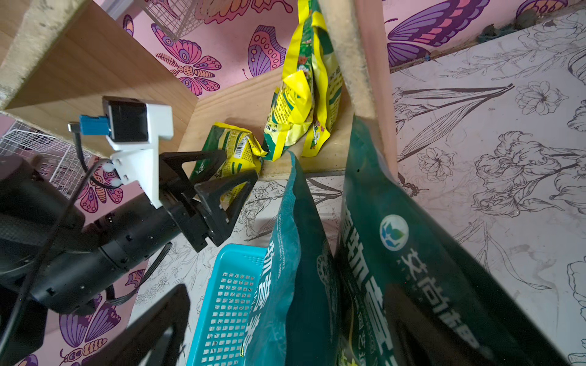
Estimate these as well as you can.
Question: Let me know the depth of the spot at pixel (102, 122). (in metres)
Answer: 0.156 metres

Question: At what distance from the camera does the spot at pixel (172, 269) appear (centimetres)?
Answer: 60.3 centimetres

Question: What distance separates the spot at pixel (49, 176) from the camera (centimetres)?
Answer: 49.9 centimetres

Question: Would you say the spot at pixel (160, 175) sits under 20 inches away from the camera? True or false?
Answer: true

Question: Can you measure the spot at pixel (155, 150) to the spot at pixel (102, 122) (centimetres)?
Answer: 3.8 centimetres

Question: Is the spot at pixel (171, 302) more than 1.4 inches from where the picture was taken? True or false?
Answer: true

